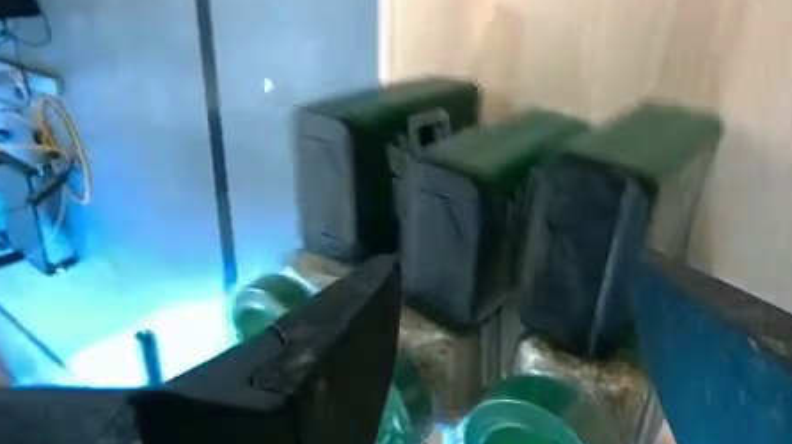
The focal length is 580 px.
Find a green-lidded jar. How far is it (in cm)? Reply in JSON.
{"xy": [540, 434], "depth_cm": 15.1}
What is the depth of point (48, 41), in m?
2.477
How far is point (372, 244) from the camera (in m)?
0.212
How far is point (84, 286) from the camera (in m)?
2.801
